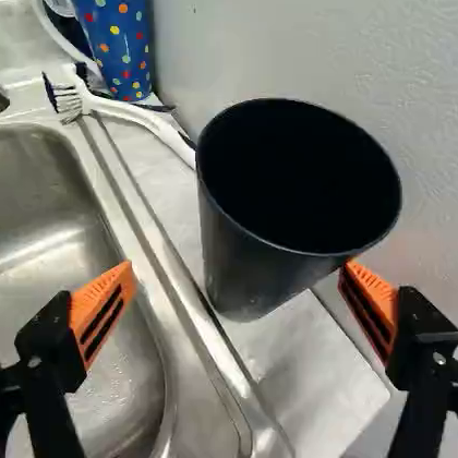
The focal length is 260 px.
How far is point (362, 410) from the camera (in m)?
0.203
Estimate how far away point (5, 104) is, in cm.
33.9
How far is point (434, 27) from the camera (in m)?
0.104
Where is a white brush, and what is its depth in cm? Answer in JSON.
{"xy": [135, 115], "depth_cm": 33.2}
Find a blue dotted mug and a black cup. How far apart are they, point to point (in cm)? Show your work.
Blue dotted mug: at (116, 38), depth ≈ 30.0 cm
Black cup: at (252, 268), depth ≈ 10.8 cm
Difference across the image ≈ 26.4 cm
Depth difference = 30.0 - 10.8 = 19.2 cm
Distance = √(difference across the image² + depth difference²) = √(26.4² + 19.2²) = 32.6 cm
